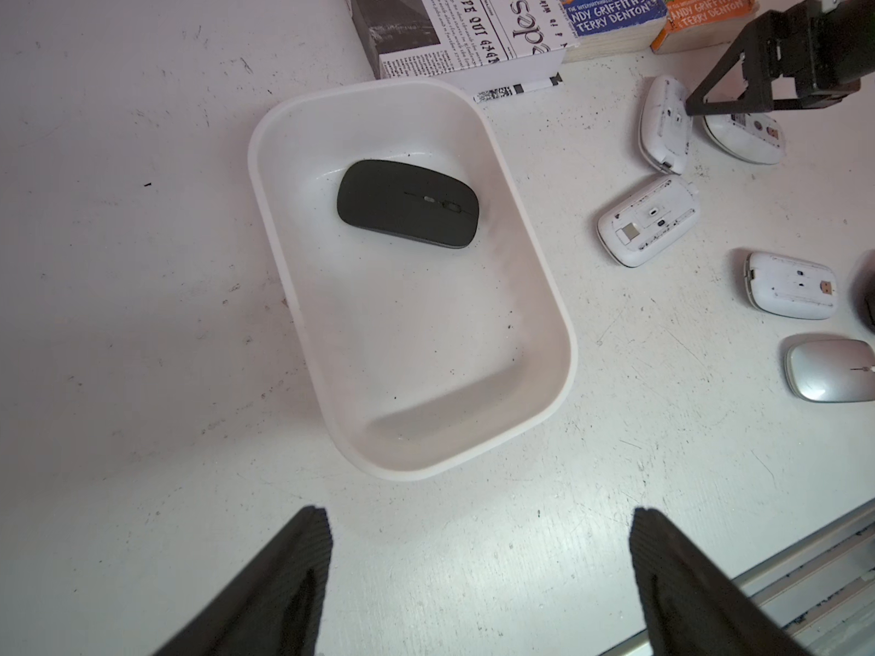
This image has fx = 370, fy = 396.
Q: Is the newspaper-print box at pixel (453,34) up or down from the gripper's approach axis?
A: To aim directly at the newspaper-print box at pixel (453,34), the end effector must shift, in its own frame, up.
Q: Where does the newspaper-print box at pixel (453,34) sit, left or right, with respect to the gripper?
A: To grasp the newspaper-print box at pixel (453,34), the jaws have to slide left.
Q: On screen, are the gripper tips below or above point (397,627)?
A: The gripper tips appear above point (397,627) in the picture.
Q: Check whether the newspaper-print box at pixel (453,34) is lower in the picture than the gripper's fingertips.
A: No.
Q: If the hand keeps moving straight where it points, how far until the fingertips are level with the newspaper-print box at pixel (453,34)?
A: To be level with the newspaper-print box at pixel (453,34), the gripper must still advance 32.2 centimetres.
